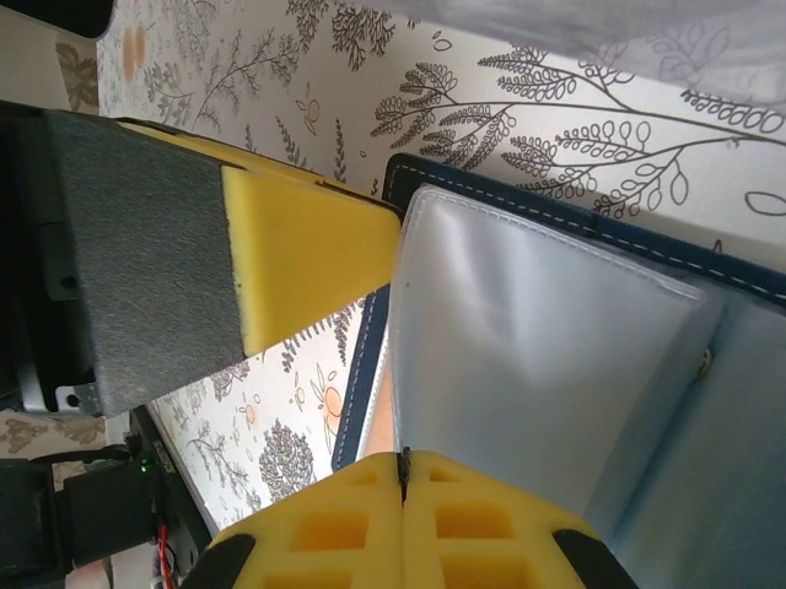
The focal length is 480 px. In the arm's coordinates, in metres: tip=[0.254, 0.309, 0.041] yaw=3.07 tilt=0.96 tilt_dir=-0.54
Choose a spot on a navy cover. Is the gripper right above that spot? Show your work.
Navy cover: at (737, 282)
Spot straight below the gripper: (493, 443)
Gap right in the picture ≈ 0.046 m
Gap up in the picture ≈ 0.037 m
Picture right, in the arm's axes = (cos(yaw), sin(yaw)) = (cos(3.07), sin(3.07)) = (-0.997, 0.072)
Picture up, in the arm's axes = (-sin(yaw), cos(yaw)) = (-0.072, -0.997)
Move = gap right × picture right + gap up × picture up = 0.046 × (-0.997, 0.072) + 0.037 × (-0.072, -0.997) = (-0.049, -0.034) m
Target = tip + move = (0.254, 0.309) + (-0.049, -0.034) = (0.205, 0.275) m
Distance to move = √((-0.049)² + (-0.034)²) = 0.060 m
Lined up (within 0.02 m)? 0.060 ≥ 0.02, so no
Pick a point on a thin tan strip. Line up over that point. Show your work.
Thin tan strip: at (381, 423)
Spot straight below the gripper: (493, 443)
Gap right in the picture ≈ -0.044 m
Gap up in the picture ≈ -0.005 m, ignoring height (the point only appears above the landing spot because of the viewpoint)
Picture right, in the arm's axes = (cos(yaw), sin(yaw)) = (cos(3.07), sin(3.07)) = (-0.997, 0.072)
Picture up, in the arm's axes = (-sin(yaw), cos(yaw)) = (-0.072, -0.997)
Move = gap right × picture right + gap up × picture up = -0.044 × (-0.997, 0.072) + (-0.005) × (-0.072, -0.997) = (0.044, 0.002) m
Target = tip + move = (0.254, 0.309) + (0.044, 0.002) = (0.298, 0.311) m
Distance to move = √(0.044² + 0.002²) = 0.044 m
Lined up already (within 0.02 m)? 0.044 ≥ 0.02, so no
